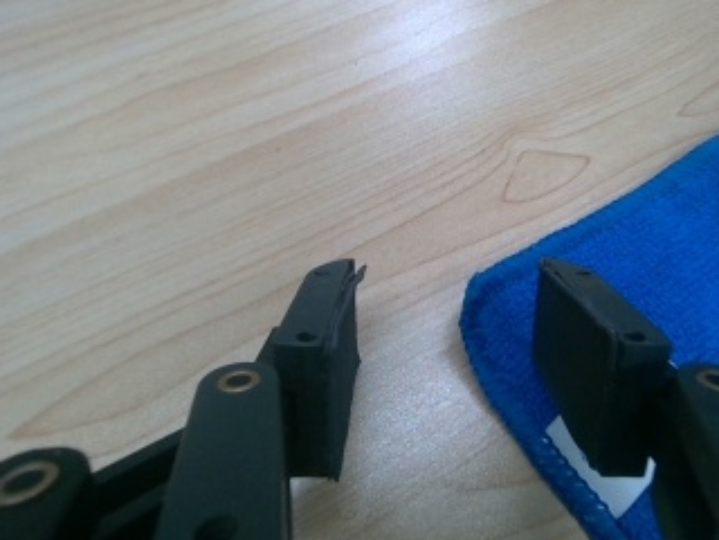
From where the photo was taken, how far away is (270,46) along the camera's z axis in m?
0.164

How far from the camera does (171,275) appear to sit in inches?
4.89

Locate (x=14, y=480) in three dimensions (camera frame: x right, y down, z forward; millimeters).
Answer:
(-37, 23, 56)

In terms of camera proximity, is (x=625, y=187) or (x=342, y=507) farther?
(x=625, y=187)

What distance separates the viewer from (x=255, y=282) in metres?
0.122

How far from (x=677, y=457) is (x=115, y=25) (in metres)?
0.198

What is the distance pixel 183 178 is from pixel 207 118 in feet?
0.076

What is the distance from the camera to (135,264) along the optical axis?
12.6 centimetres

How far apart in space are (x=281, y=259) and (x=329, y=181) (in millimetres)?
27

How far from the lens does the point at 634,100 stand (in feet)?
0.486

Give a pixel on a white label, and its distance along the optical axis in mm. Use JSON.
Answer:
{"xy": [623, 489], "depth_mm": 89}

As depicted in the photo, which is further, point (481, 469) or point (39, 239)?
point (39, 239)

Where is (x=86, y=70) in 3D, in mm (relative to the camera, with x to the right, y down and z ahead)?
(-86, -63, 160)

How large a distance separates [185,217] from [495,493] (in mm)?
101

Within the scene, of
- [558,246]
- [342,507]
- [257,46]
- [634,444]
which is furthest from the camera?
[257,46]

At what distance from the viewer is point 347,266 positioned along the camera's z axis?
99 mm

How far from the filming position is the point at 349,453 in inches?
4.04

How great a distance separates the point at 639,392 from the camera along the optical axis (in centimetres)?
6.7
